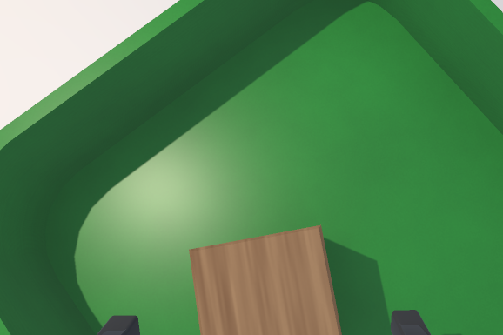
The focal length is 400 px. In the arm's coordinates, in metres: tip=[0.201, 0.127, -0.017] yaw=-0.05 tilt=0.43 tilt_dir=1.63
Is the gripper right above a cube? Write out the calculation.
Cube: at (266, 307)
Spot straight below the gripper: (267, 321)
Offset right in the image ≈ 0.000 m
Offset up in the image ≈ 0.005 m
Image right, in the arm's axes = (cos(yaw), sin(yaw)) = (cos(-0.05), sin(-0.05)) = (0.999, -0.050)
Image up, in the arm's axes = (-sin(yaw), cos(yaw)) = (0.050, 0.999)
Move = offset right × image right + offset up × image up = 0.000 × (0.999, -0.050) + 0.005 × (0.050, 0.999) = (0.000, 0.005) m
Target = tip + move = (0.201, 0.127) + (0.000, 0.005) = (0.201, 0.132) m
Length of the move = √(0.000² + 0.005²) = 0.005 m
Lined up (within 0.02 m)? 0.005 < 0.02, so yes
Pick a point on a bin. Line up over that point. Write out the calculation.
Bin: at (355, 149)
Spot straight below the gripper: (267, 321)
Offset right in the image ≈ 0.039 m
Offset up in the image ≈ 0.076 m
Image right, in the arm's axes = (cos(yaw), sin(yaw)) = (cos(-0.05), sin(-0.05)) = (0.999, -0.050)
Image up, in the arm's axes = (-sin(yaw), cos(yaw)) = (0.050, 0.999)
Move = offset right × image right + offset up × image up = 0.039 × (0.999, -0.050) + 0.076 × (0.050, 0.999) = (0.043, 0.074) m
Target = tip + move = (0.201, 0.127) + (0.043, 0.074) = (0.244, 0.201) m
Length of the move = √(0.043² + 0.074²) = 0.086 m
Already lined up (within 0.02 m)? 0.086 ≥ 0.02, so no
